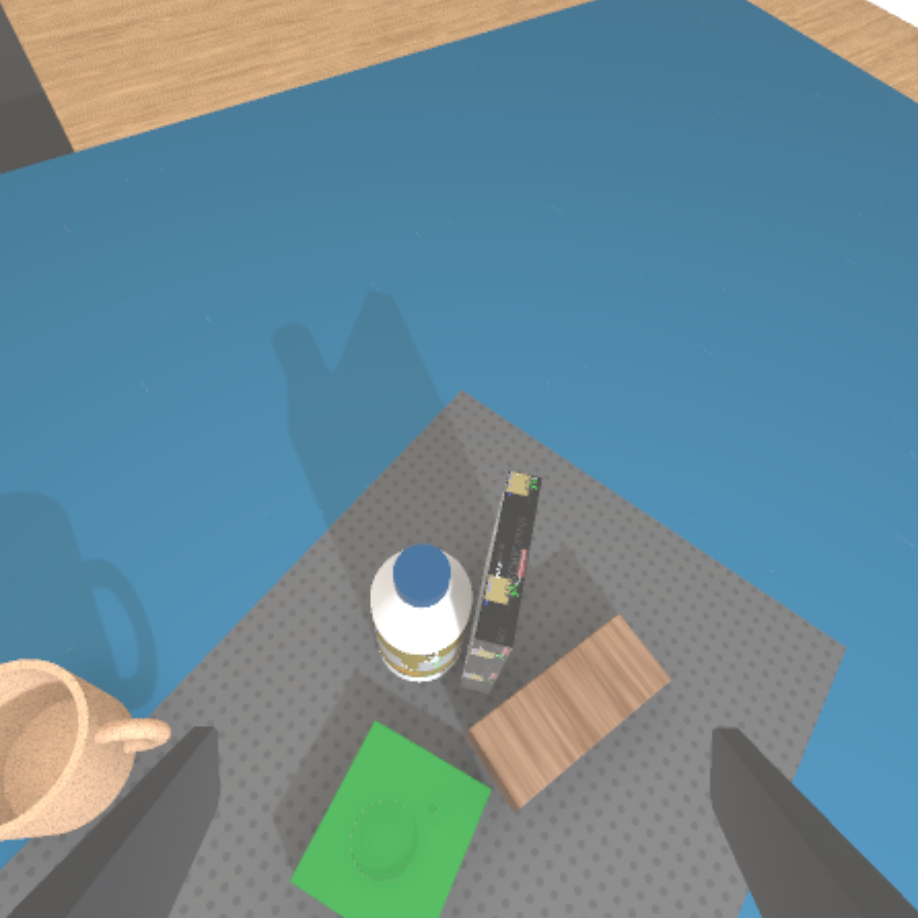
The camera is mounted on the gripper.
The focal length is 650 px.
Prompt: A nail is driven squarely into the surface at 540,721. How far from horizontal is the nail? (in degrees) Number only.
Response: 90

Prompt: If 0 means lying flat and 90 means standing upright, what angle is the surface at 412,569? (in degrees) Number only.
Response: 0

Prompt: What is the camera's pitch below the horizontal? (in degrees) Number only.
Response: 62

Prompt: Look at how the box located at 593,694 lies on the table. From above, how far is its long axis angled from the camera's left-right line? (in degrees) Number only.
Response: 35

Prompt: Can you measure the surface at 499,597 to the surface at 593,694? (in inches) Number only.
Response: 5

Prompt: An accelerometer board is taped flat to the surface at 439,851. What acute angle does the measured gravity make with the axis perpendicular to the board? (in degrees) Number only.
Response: 0

